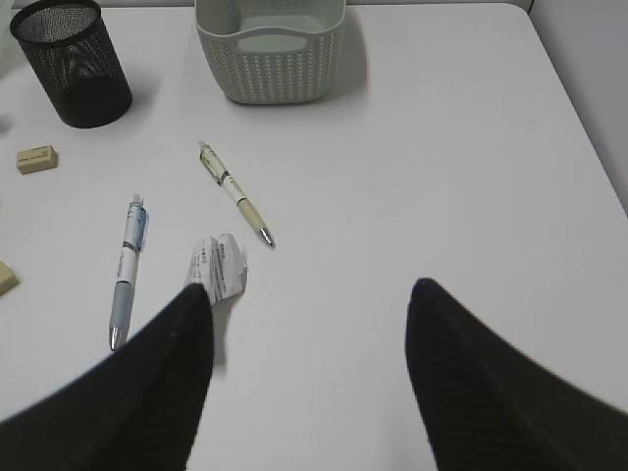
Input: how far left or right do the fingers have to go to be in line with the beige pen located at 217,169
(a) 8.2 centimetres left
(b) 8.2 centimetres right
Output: (a) 8.2 centimetres left
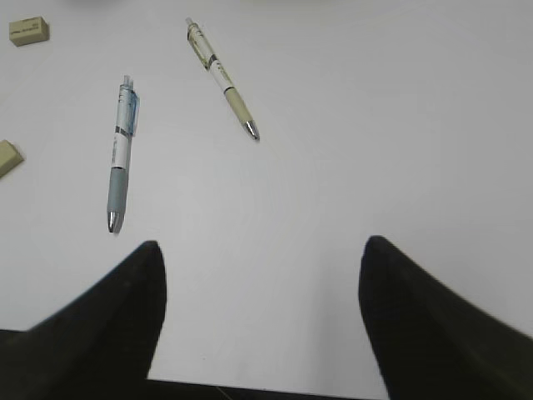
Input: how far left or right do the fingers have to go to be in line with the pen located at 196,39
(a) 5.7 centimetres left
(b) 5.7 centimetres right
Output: (a) 5.7 centimetres left
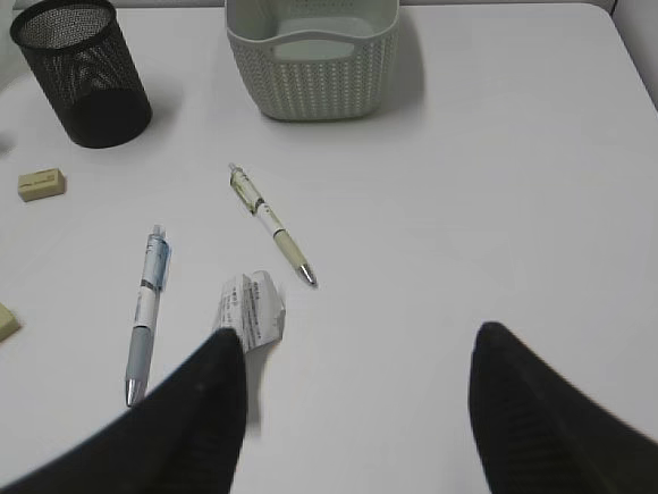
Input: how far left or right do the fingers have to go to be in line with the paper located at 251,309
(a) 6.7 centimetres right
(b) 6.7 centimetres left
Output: (b) 6.7 centimetres left
